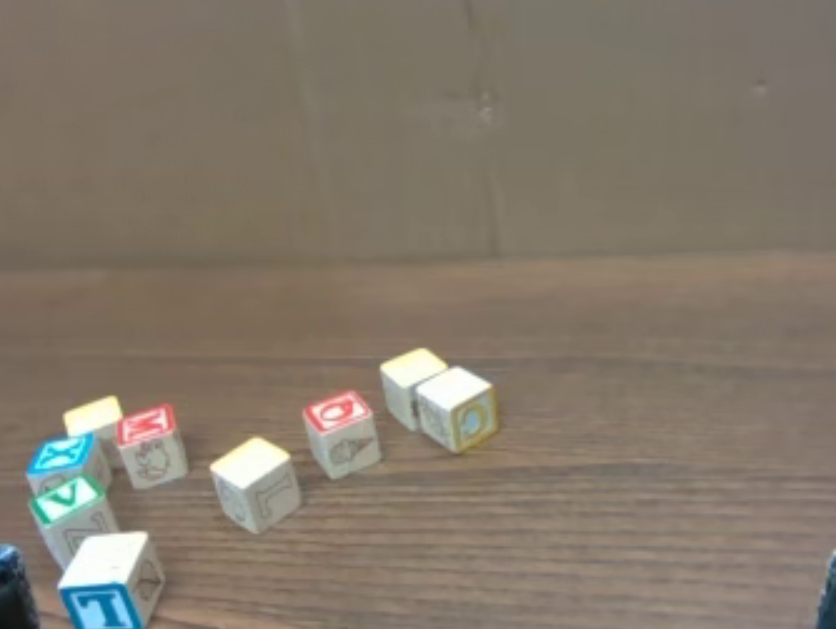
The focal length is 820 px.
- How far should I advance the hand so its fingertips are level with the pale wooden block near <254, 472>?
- 24.9cm
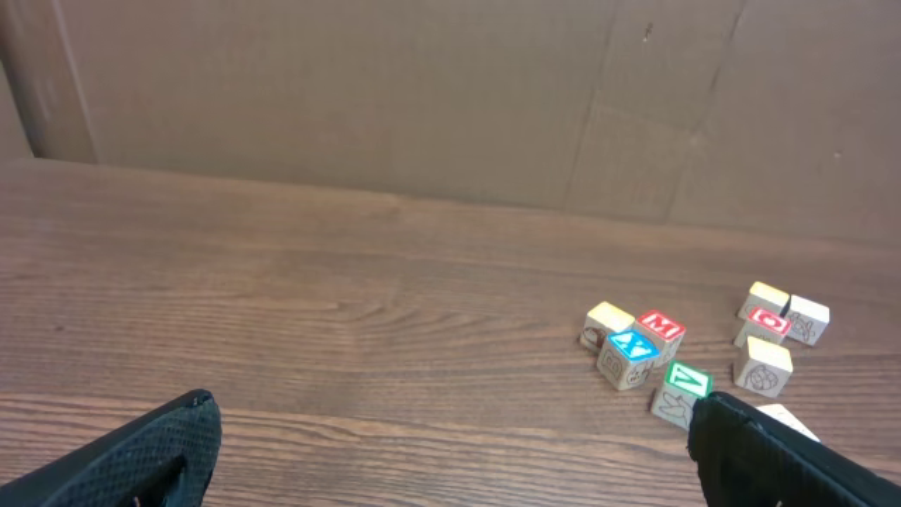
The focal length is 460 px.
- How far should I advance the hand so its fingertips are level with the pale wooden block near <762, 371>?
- 20.3cm
